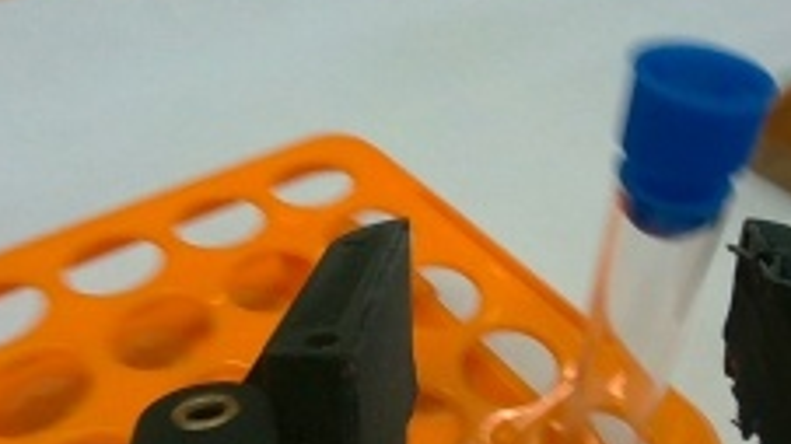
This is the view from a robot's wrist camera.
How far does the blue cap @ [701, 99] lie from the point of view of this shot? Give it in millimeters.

83mm

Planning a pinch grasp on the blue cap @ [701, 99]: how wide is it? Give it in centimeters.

1.5cm

